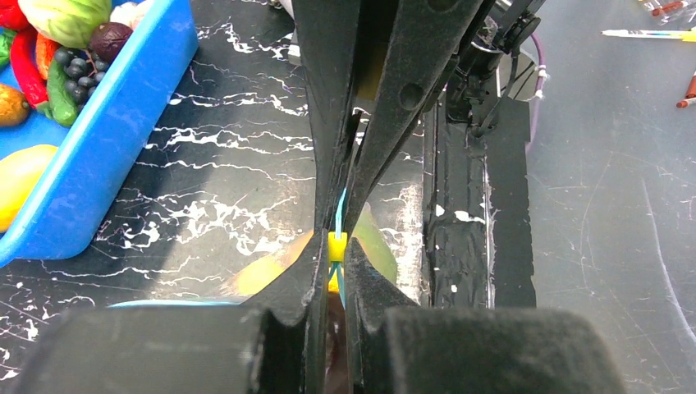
Input: Tell me whether the yellow fruit seen at (22, 166) is left or right of the end effector.
Output: left
Input: How far in front of the end effector tip, along its axis, is the yellow fruit seen at (22, 166) (cm)?
Output: approximately 18.5 cm
